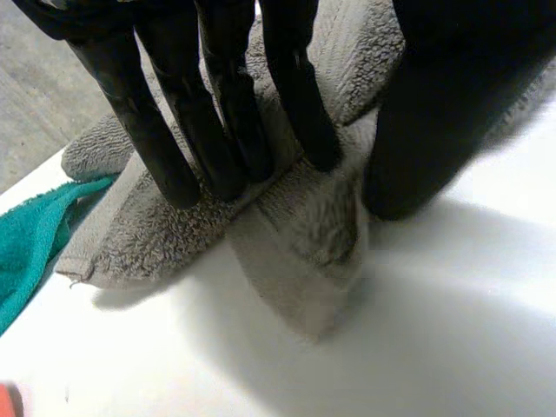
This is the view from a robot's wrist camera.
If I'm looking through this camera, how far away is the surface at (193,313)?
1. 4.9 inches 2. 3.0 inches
1.
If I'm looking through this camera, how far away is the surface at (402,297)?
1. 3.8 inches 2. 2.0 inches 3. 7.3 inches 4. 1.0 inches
1.
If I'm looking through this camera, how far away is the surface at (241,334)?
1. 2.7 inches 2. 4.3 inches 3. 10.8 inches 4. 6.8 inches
2.
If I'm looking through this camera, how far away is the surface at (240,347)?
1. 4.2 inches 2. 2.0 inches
1.
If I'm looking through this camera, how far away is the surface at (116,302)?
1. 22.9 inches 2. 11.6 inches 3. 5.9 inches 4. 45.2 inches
3.
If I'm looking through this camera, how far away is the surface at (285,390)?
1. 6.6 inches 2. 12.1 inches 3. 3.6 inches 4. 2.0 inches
3.
